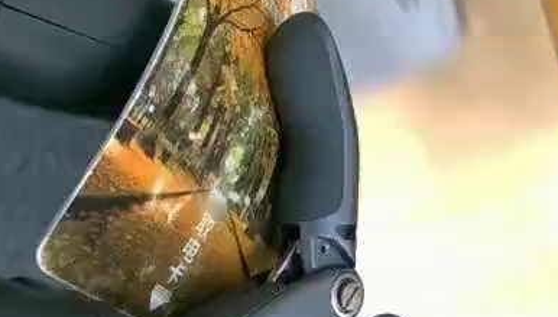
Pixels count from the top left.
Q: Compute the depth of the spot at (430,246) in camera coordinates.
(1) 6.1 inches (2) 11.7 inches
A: (2)
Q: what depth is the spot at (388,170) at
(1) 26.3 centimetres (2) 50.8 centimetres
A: (1)
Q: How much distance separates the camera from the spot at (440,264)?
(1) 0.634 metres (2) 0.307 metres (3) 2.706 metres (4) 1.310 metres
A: (2)
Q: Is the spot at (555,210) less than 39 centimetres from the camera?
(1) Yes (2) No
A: (1)
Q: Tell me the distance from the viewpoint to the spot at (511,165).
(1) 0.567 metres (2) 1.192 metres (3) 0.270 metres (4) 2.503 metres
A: (3)
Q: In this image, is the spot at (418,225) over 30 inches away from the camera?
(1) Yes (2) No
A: (2)
